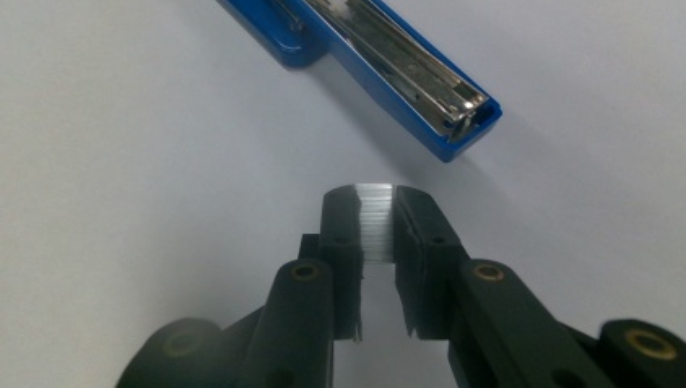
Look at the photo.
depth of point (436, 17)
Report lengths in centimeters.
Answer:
Approx. 16.9cm
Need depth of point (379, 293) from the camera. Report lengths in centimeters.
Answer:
Approx. 13.4cm
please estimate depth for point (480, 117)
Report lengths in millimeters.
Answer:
Approx. 116mm
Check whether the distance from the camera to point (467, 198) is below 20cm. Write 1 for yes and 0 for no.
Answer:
1
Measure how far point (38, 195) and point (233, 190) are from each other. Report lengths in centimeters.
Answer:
Approx. 9.1cm
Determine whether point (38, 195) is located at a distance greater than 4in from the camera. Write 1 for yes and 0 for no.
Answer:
1
